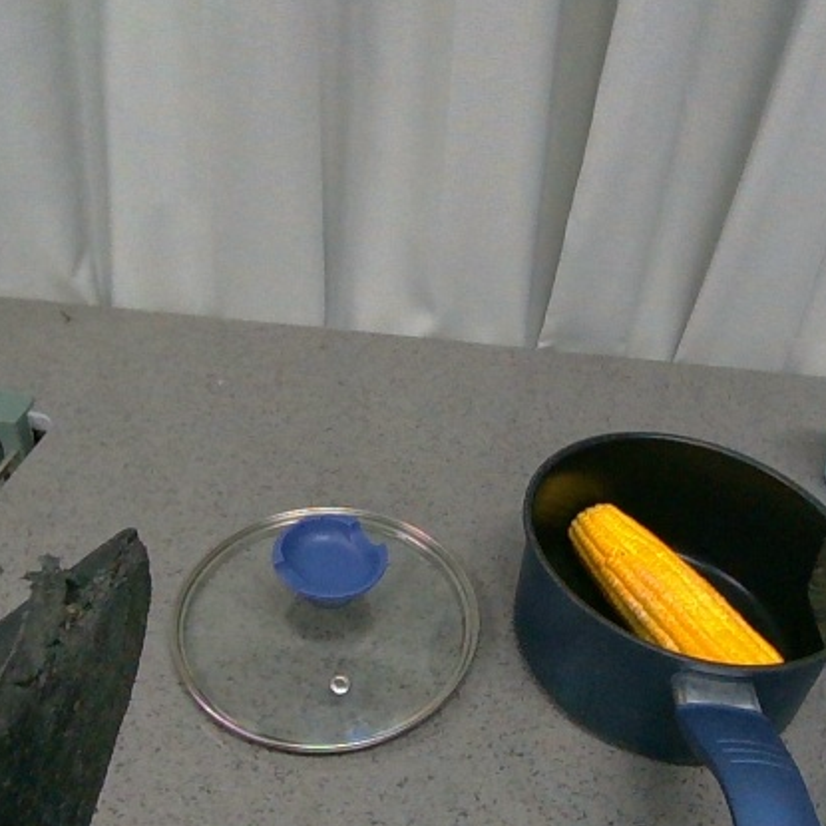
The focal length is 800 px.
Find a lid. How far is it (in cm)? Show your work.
Location: (297, 675)
Endpoints: (174, 629), (476, 629)
Apparent span = 476 - 174 = 302 px
Real span ≈ 16.6 cm
Depth = focal length × real span / apparent span = 800 × 16.6 / 302 = 44.0 cm
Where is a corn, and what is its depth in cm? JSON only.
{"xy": [661, 596], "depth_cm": 39.5}
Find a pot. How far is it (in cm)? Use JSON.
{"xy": [749, 530], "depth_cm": 45.9}
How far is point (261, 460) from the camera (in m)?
0.571
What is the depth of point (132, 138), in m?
0.663
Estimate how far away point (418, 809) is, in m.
0.360
